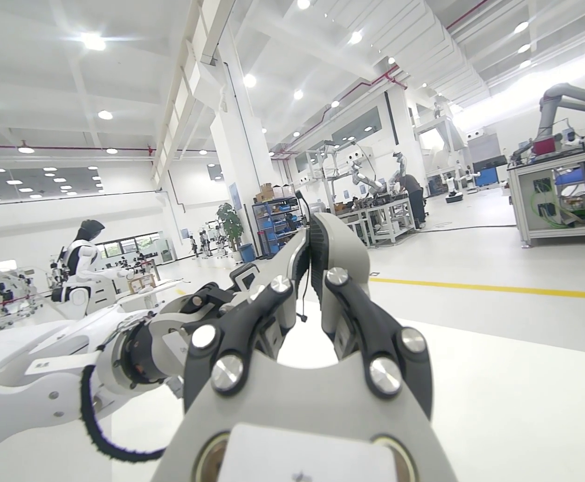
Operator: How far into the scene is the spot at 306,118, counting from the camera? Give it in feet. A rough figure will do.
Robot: approximately 21 ft
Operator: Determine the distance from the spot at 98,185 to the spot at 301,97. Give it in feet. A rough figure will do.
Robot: approximately 22 ft
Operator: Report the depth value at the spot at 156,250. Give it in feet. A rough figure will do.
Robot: approximately 25 ft
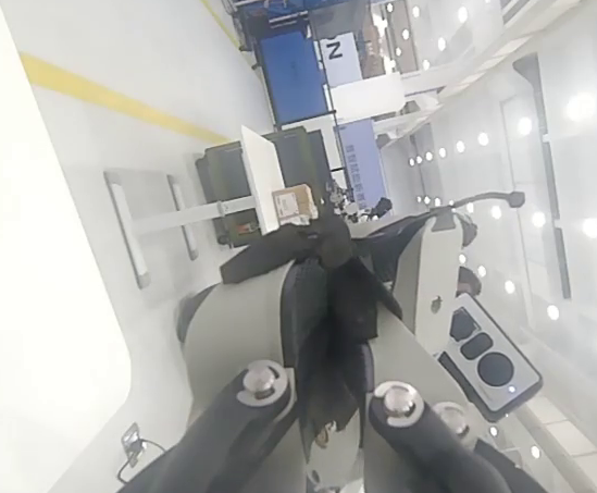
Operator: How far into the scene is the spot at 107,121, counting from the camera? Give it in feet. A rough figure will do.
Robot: approximately 7 ft
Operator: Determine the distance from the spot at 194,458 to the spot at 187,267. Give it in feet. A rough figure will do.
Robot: approximately 9 ft
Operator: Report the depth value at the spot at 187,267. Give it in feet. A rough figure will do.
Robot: approximately 9 ft
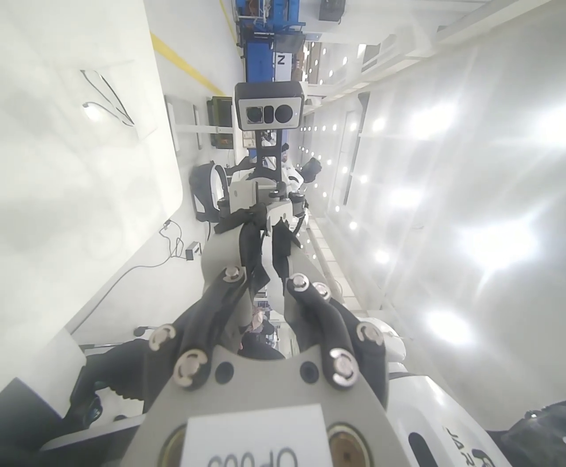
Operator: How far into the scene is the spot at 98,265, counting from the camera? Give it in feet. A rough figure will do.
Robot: approximately 1 ft
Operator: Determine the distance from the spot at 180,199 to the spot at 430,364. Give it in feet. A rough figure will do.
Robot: approximately 20 ft
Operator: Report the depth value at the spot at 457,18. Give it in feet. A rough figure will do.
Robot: approximately 13 ft
